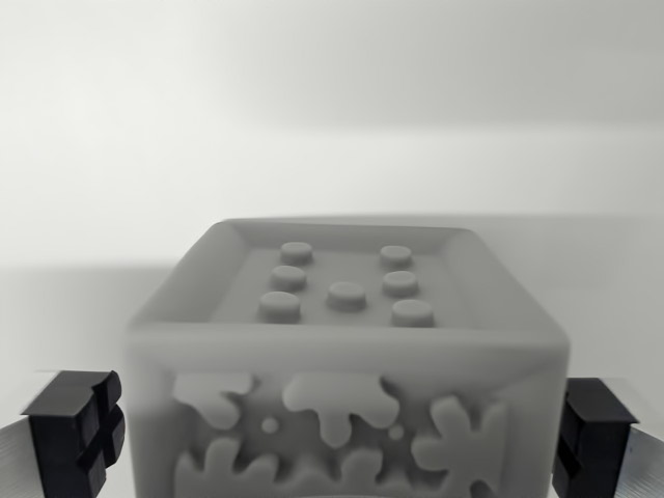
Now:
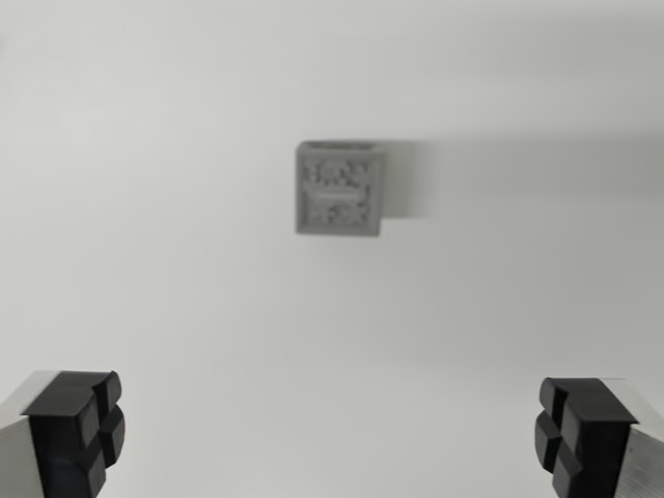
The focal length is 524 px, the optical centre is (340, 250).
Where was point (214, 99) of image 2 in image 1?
out of view
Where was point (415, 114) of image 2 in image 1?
[599, 132]
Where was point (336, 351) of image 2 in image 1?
out of view
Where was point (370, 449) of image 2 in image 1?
out of view
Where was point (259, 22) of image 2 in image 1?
out of view
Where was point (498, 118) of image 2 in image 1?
out of view
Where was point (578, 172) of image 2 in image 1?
out of view
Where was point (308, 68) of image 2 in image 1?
out of view
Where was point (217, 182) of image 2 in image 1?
out of view
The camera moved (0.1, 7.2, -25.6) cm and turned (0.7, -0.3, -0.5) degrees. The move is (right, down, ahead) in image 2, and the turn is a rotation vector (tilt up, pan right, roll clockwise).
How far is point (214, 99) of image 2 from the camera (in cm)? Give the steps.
In image 1: out of view, so can't triangulate
Estimated depth ≈ 36.1 cm
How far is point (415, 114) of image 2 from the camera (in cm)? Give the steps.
In image 1: (599, 132)
Lens distortion: small
Corrected for the turn = (599, 132) rotated by (-0.7, 0.3, 0.5) degrees = (603, 141)
Shift in x = 603 - 415 = 188 px
Pixels from centre = 603 - 340 = 263 px
Depth = (focal length * move right - pixels from centre * move ahead) / shift = (524 * 0.1 - 263 * (-25.6)) / 188 = (52.4 - (-6732.8)) / 188 = 6785.2 / 188 = 36.1 cm
